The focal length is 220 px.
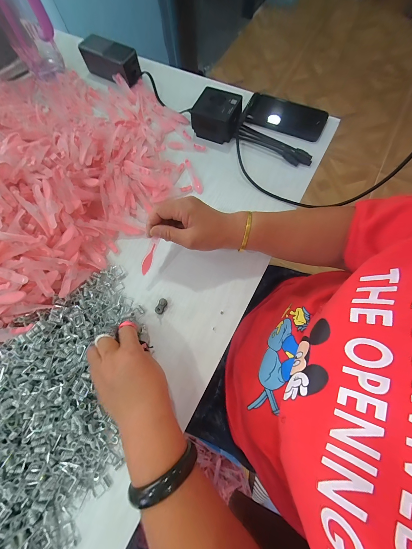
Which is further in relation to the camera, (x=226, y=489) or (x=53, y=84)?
(x=226, y=489)

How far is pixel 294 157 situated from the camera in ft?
1.33

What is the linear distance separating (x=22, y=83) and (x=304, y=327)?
2.587 feet

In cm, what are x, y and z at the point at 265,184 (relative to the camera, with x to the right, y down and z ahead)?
(12.8, -19.2, 46.4)

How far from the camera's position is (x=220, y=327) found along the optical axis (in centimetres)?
32.0

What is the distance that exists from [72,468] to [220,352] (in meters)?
0.23

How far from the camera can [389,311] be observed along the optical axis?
0.653 ft

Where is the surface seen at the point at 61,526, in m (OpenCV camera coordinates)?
(-0.170, 0.296, 0.255)

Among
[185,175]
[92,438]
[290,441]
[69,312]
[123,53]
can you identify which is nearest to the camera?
[290,441]

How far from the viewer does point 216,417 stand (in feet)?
1.31

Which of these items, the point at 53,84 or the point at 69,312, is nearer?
the point at 69,312

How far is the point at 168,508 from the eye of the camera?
0.620ft

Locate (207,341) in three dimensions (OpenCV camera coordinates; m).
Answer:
(0.002, 0.097, 0.315)

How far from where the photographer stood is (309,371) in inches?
9.04

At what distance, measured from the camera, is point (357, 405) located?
0.19 metres

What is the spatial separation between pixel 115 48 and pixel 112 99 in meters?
0.11

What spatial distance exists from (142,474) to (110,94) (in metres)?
0.67

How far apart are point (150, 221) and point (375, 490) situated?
1.046 ft

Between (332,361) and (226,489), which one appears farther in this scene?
(226,489)

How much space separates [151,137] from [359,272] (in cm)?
41.7

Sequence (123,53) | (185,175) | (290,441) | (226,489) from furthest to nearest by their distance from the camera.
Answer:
1. (226,489)
2. (123,53)
3. (185,175)
4. (290,441)

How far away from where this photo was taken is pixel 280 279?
485 mm

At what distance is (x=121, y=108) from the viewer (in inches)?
18.07
